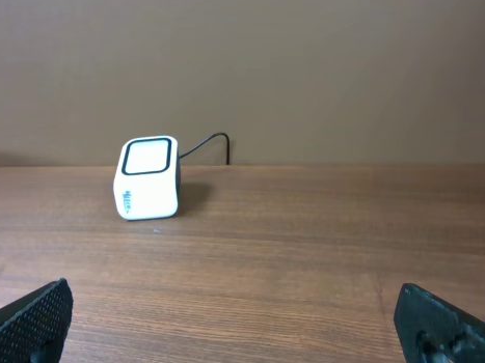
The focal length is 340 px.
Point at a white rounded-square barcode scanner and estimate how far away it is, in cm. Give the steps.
Pixel: (147, 176)
Endpoints: (115, 177), (180, 177)
Span in the image = 180 - 115 = 65 px
Physical span ~ 9.2 cm
Depth = focal length * physical span / span in the image = 340 * 9.2 / 65 = 48.1 cm
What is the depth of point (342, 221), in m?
0.450
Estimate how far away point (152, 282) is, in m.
0.373
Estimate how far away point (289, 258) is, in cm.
39.1
